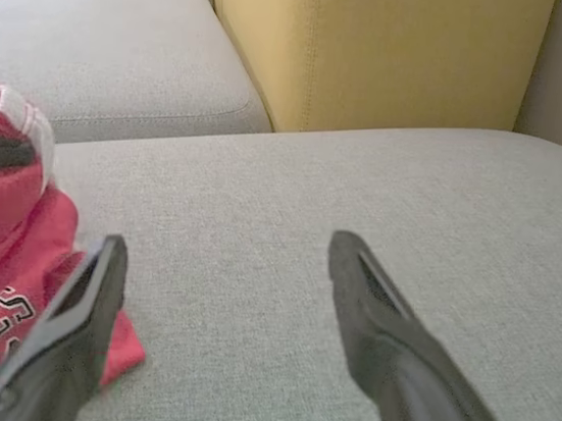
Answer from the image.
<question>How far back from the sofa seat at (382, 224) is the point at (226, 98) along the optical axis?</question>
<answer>The point at (226, 98) is 32 cm farther back.</answer>
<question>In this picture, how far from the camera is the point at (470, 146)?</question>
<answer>Estimated at 49 cm.</answer>
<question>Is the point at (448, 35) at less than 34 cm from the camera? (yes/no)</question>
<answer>no</answer>
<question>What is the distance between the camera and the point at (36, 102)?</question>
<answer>That's 60 cm.</answer>
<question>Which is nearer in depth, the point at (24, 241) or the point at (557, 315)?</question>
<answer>Pretty sure it's the point at (24, 241).</answer>
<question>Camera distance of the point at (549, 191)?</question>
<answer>About 41 cm from the camera.</answer>
